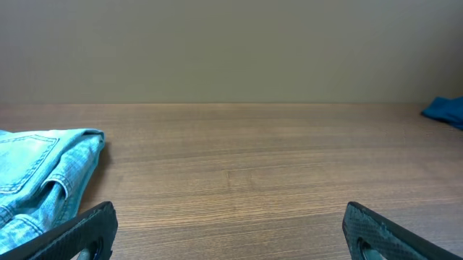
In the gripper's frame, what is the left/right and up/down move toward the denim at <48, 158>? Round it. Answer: left: 25 centimeters; down: 10 centimeters
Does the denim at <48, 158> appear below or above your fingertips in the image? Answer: above
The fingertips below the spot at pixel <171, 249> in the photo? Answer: no
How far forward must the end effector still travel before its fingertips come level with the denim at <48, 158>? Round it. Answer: 20 centimeters
